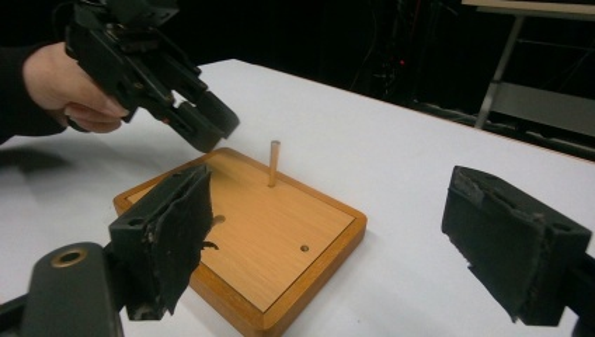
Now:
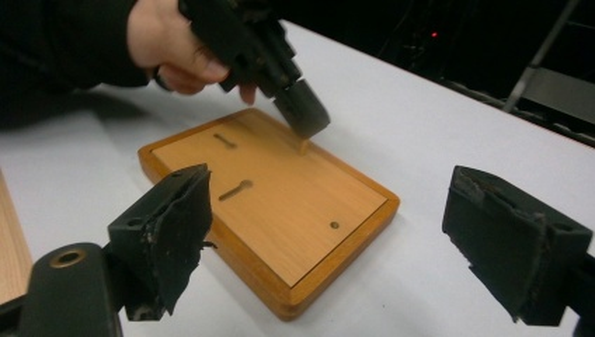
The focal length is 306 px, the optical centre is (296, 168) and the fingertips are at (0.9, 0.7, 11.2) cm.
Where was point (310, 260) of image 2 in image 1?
[281, 284]
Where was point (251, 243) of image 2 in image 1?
[224, 274]
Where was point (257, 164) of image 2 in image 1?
[229, 200]
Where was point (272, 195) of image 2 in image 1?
[244, 227]
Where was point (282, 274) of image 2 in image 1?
[255, 301]
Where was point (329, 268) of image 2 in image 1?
[300, 290]
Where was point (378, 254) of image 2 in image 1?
[352, 272]
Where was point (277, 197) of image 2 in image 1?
[248, 228]
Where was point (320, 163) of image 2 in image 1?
[289, 192]
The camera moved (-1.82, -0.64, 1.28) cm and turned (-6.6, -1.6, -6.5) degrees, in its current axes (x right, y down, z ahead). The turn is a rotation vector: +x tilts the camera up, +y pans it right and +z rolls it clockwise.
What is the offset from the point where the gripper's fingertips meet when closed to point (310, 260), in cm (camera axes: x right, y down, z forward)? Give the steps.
In image 1: (281, 284)
Lens distortion: small
With the camera's turn undone = (281, 284) rotated by (6.6, 1.6, 6.5) degrees = (279, 243)
Disparity in x = 279 - 310 = -31 px
Pixels from centre = 279 - 296 = -17 px
Depth = (focal length × move right - pixels from centre × move ahead) / disparity = (306 × (-1.82) - (-17) × 1.28) / (-31) = (-556.92 - (-21.76)) / (-31) = -535.16 / (-31) = 17.3 cm
Right of the camera = (x - centre x) × depth / focal length = (310 - 296) × 17.3 / 306 = 0.8 cm
Down from the camera = (y - centre y) × depth / focal length = (260 - 168) × 17.3 / 306 = 5.2 cm
Offset = (right, down, depth) - fingertips = (0.8, 5.2, 17.3) - (0.9, 0.7, 11.2) = (-0.1, 4.5, 6.1) cm
Would closing now pinch that exact spot? no
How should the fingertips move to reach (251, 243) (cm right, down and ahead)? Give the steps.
In image 1: (224, 274)
Lens distortion: small
With the camera's turn undone = (224, 274) rotated by (6.6, 1.6, 6.5) degrees = (226, 227)
Disparity in x = 226 - 251 = -25 px
Pixels from centre = 226 - 296 = -70 px
Depth = (focal length × move right - pixels from centre × move ahead) / disparity = (306 × (-1.82) - (-70) × 1.28) / (-25) = (-556.92 - (-89.6)) / (-25) = -467.32 / (-25) = 18.7 cm
Right of the camera = (x - centre x) × depth / focal length = (251 - 296) × 18.7 / 306 = -2.8 cm
Down from the camera = (y - centre y) × depth / focal length = (243 - 168) × 18.7 / 306 = 4.6 cm
Offset = (right, down, depth) - fingertips = (-2.8, 4.6, 18.7) - (0.9, 0.7, 11.2) = (-3.7, 3.9, 7.5) cm
Would closing now pinch that exact spot? no
